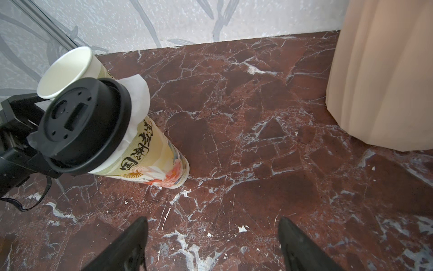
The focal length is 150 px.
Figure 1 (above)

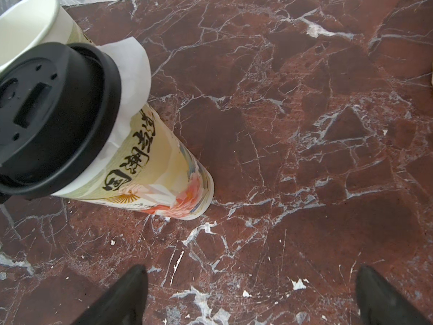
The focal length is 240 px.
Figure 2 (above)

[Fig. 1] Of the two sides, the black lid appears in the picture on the left.
